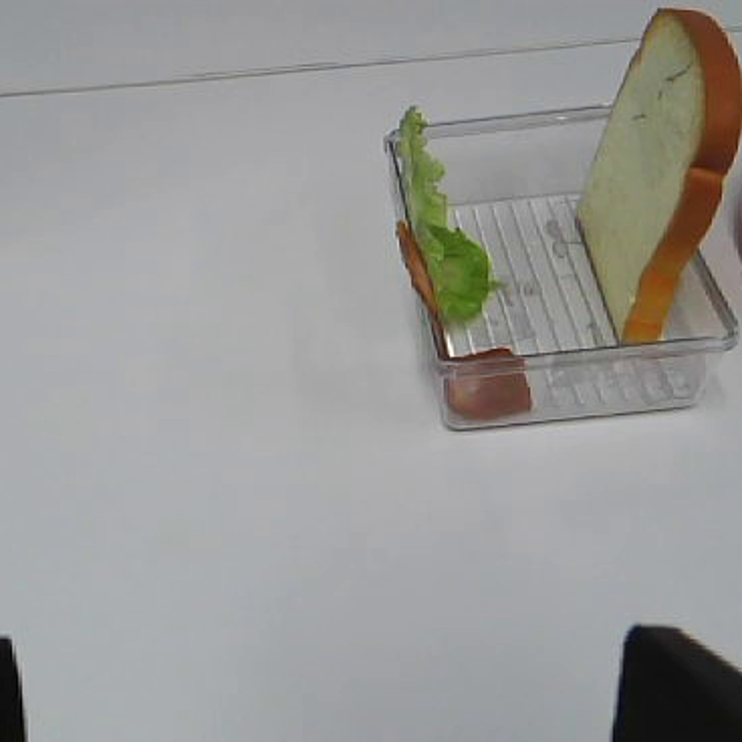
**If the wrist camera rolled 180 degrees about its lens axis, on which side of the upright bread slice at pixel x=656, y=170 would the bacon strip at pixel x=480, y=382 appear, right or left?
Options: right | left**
right

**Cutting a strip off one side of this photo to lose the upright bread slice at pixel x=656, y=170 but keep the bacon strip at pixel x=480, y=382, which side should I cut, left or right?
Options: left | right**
right

